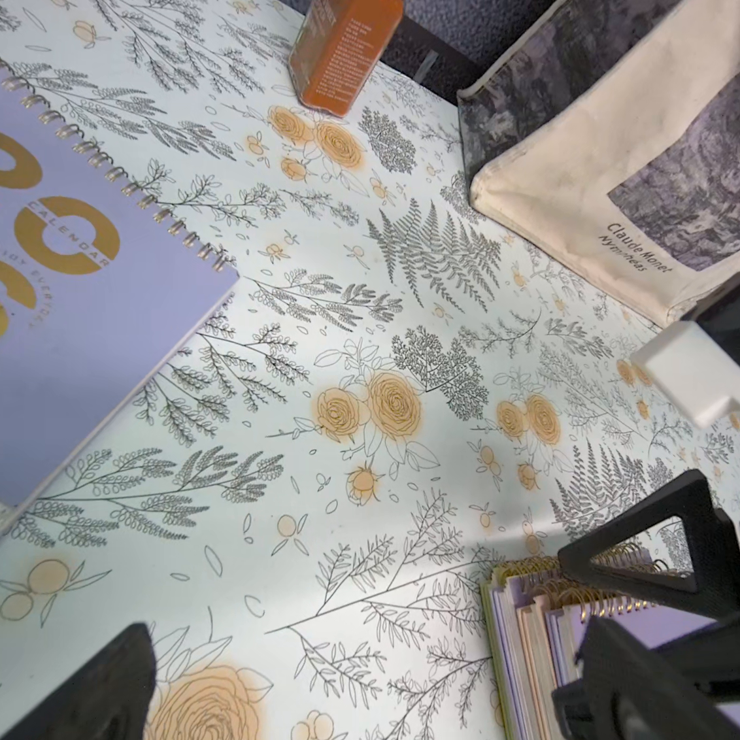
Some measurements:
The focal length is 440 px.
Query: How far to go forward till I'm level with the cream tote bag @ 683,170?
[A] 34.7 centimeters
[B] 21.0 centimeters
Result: A
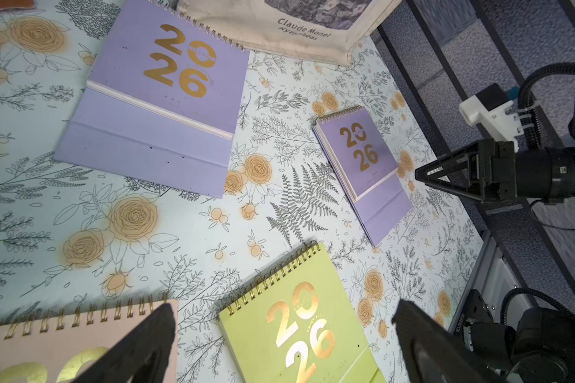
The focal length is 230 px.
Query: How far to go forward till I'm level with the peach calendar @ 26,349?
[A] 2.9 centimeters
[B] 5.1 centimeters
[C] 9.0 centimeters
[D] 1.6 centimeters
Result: A
